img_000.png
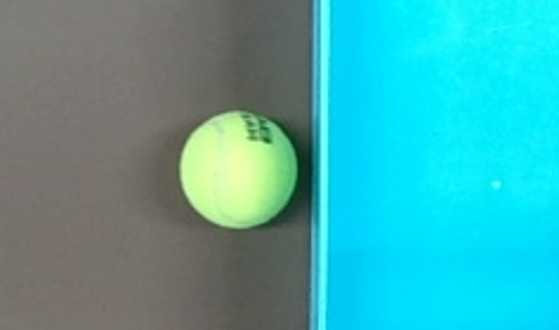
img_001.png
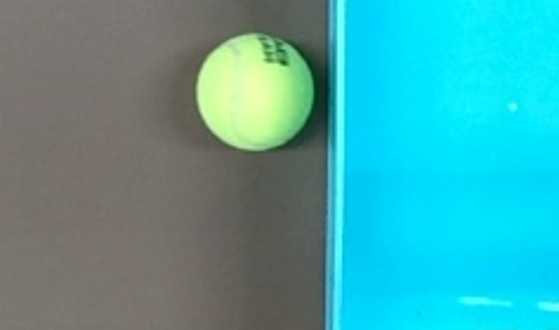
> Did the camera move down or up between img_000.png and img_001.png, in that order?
Down
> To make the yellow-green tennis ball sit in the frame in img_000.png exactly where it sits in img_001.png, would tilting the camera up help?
No
